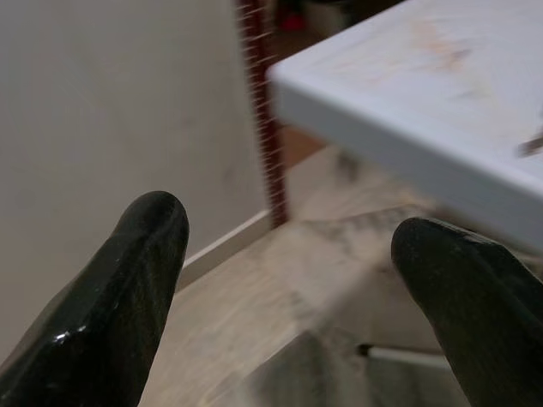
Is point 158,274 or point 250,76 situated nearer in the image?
point 158,274

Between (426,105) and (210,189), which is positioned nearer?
(426,105)

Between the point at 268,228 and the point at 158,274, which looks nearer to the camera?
the point at 158,274

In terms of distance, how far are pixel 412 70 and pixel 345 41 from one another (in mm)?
85

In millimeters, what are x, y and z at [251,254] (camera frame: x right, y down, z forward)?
(-60, 150, 1033)

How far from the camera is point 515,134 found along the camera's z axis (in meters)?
0.22

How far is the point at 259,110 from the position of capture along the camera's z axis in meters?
0.82

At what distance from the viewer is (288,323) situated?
0.88 metres

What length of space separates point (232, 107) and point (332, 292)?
53.3 centimetres

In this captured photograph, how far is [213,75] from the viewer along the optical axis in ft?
2.45

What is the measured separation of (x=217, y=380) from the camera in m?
0.81

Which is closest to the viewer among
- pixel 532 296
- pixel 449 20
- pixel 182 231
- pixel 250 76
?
pixel 532 296

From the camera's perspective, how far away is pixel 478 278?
6.9 centimetres

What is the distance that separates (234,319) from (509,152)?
2.627 ft

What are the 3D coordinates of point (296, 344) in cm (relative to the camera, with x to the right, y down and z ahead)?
(5.9, 34.3, 84.0)

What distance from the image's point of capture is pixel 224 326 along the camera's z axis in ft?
2.91

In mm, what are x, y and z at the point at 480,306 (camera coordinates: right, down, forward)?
(41, 20, 69)

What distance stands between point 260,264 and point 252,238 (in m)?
0.09

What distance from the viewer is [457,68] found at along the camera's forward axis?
0.939ft

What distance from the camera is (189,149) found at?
782mm

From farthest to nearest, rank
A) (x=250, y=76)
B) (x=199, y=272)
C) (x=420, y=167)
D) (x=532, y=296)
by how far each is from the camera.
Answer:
(x=199, y=272) → (x=250, y=76) → (x=420, y=167) → (x=532, y=296)

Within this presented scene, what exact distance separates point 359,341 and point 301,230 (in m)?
0.37

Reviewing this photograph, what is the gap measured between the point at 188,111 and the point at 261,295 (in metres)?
0.51
